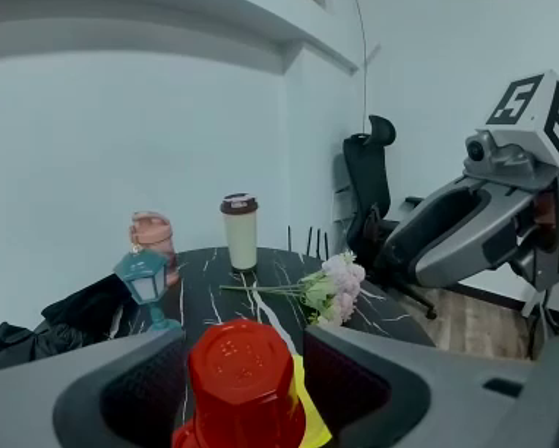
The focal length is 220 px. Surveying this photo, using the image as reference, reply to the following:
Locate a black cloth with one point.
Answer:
[43,328]

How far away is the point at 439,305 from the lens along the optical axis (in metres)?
1.353

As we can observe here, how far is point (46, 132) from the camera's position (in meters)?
0.307

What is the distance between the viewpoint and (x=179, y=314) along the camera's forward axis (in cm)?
40.3

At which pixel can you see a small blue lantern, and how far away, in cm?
[138, 281], 25.8 cm

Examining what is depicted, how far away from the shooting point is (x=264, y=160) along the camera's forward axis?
94.6 cm

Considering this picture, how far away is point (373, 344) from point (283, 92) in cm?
110.0

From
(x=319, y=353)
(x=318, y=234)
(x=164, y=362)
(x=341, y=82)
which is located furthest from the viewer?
(x=341, y=82)

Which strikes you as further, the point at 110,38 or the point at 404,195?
the point at 404,195

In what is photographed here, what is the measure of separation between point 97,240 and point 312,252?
0.978 meters

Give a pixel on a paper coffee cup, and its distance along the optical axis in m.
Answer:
(237, 233), 0.503 m

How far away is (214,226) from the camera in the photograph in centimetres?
79.3

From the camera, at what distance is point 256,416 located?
8.8 cm

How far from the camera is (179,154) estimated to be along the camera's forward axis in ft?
2.020

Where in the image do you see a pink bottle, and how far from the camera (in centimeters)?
[154, 233], 43.1 centimeters

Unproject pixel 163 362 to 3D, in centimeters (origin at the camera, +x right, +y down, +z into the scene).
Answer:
(-4.8, 6.0, 7.7)

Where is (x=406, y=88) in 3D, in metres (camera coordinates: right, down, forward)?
(0.830, -0.843, 1.207)

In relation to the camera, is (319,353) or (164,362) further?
(319,353)

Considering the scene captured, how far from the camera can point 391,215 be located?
157.4 cm

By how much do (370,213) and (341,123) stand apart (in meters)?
0.561

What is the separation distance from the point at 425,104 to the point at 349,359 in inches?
63.95
